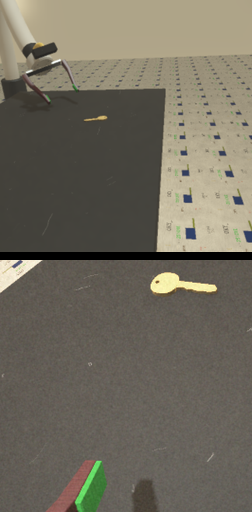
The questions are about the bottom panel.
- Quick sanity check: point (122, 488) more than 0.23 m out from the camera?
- no
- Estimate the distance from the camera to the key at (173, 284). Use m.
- about 0.219 m
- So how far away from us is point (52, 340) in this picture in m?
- about 0.245 m
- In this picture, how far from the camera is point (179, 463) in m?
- about 0.145 m
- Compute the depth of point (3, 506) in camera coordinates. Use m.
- about 0.180 m
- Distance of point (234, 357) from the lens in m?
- about 0.165 m
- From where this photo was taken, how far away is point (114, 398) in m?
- about 0.188 m
